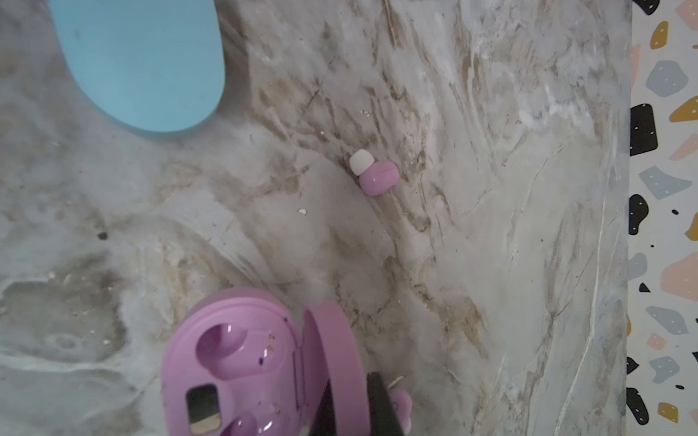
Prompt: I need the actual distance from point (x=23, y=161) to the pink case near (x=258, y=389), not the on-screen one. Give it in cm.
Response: 9.6 cm

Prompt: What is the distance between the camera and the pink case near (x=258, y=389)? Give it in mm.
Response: It's roughly 93 mm from the lens.

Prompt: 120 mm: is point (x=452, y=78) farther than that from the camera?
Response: Yes.

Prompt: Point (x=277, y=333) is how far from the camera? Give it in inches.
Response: Approximately 3.8 in.

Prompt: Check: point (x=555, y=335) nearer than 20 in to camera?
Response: Yes.

